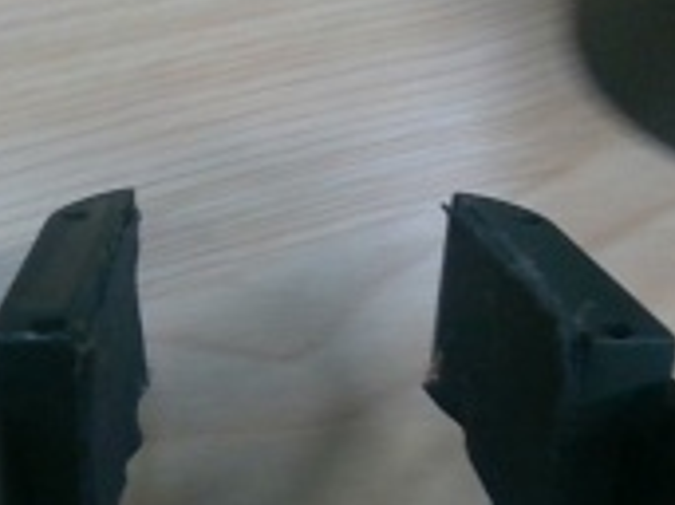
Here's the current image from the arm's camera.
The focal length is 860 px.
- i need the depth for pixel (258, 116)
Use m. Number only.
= 0.127
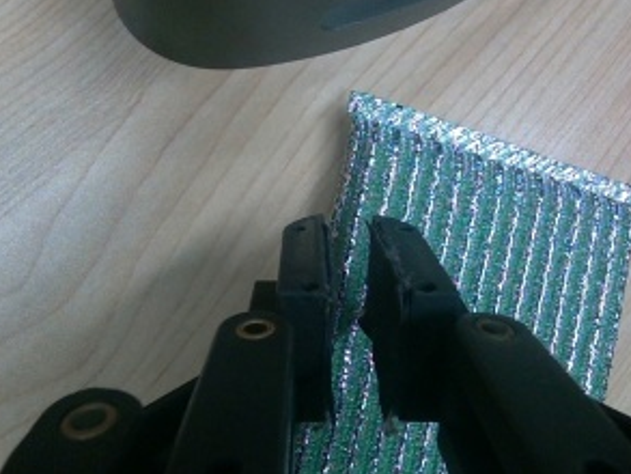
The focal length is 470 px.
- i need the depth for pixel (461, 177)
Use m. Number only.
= 0.126
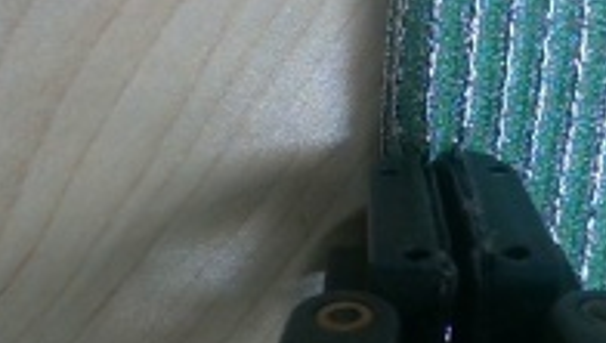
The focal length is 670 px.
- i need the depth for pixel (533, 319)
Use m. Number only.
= 0.074
